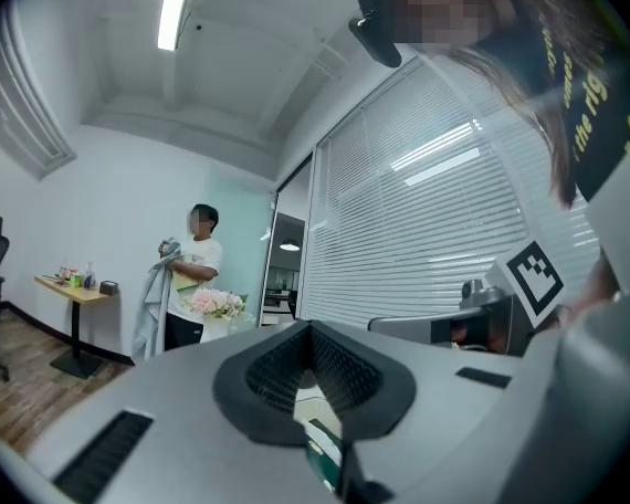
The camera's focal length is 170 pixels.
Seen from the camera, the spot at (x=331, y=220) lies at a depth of 3.4ft.
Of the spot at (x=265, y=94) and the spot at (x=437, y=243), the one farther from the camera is the spot at (x=265, y=94).
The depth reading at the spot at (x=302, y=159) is 5.3ft.
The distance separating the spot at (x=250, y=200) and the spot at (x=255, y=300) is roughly 4.0ft.
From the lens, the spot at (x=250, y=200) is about 6.4ft away.
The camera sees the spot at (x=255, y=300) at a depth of 5.8ft.
